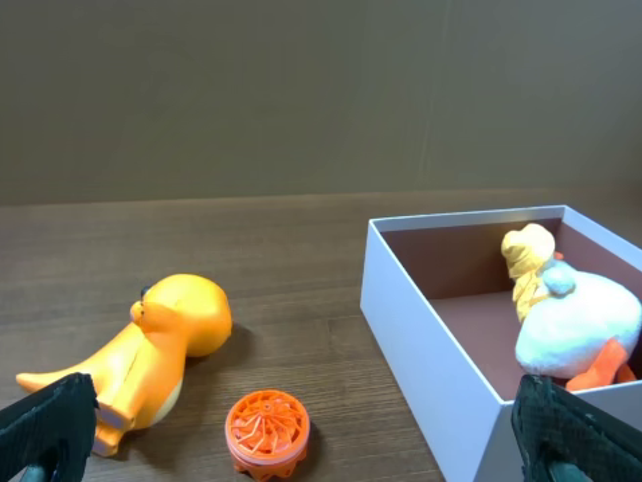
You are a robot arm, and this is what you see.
Tell me whether the jaws would still fall short of the box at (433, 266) once pushed 480 millimetres along their axis. (Y/N)
Answer: N.
Tell me whether the jaws would still fall short of the white duck once pushed 92 millimetres along their axis. (Y/N)
Answer: Y.
Sideways move to line up with the box, please. I need it in millimeters. No need to be exact. Write numbers in words.
Answer: One hundred fourteen millimetres to the right.
The white duck is on the left or the right of the end effector?
Answer: Right.
